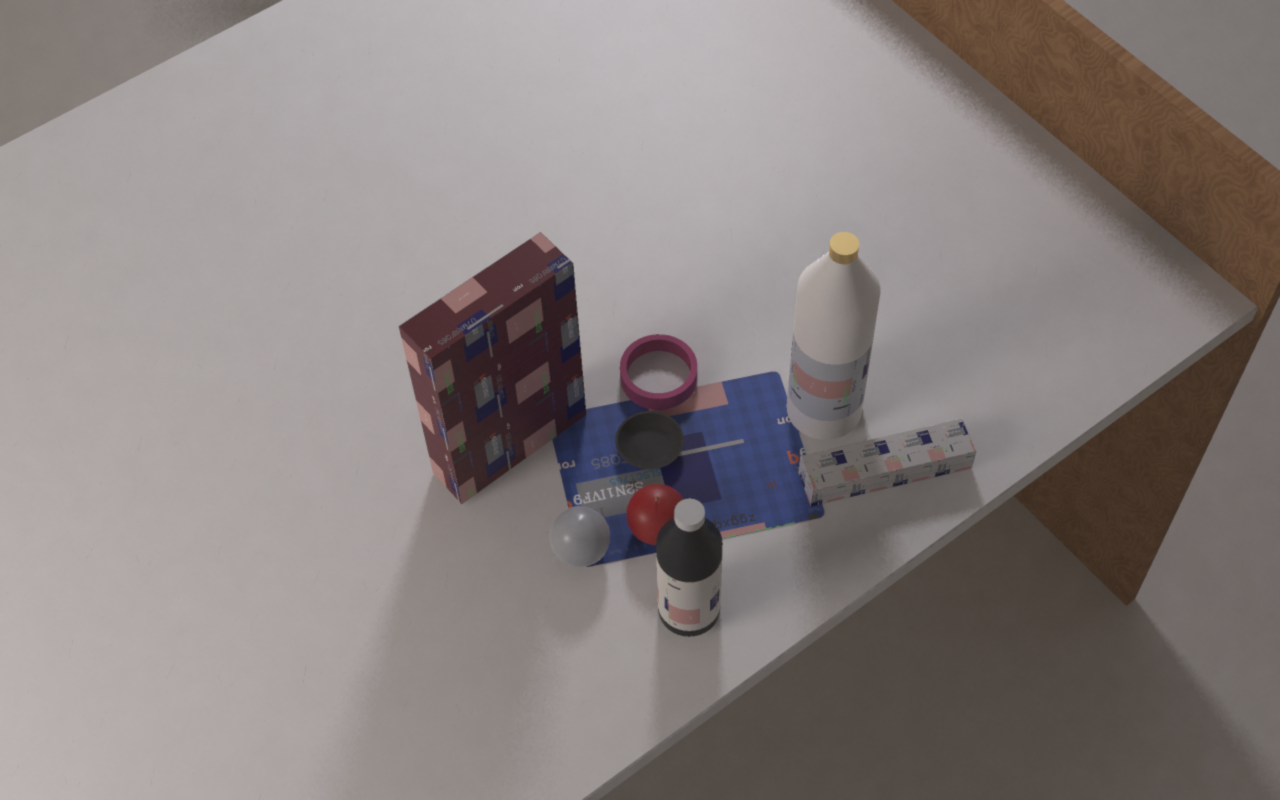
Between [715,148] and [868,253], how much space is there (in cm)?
25.5

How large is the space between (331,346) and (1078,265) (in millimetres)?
918

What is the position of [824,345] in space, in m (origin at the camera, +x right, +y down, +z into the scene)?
(0.197, -0.058, 1.883)

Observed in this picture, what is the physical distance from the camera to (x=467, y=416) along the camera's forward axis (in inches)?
73.98

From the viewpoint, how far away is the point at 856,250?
5.893 feet

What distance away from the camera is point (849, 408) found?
1.994 metres

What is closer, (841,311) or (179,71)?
(841,311)

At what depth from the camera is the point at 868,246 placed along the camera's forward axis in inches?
86.27

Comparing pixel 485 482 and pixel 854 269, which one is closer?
pixel 854 269

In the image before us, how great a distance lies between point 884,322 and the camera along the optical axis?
2.128m

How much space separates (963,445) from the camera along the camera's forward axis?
6.516ft

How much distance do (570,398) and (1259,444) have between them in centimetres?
145.8

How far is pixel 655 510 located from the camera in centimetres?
192.2

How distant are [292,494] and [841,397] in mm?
633

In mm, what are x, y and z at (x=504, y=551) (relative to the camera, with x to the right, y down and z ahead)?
(-151, 169, 1969)

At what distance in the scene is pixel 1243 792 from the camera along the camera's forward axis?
262.0cm

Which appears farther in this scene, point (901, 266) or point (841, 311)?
point (901, 266)
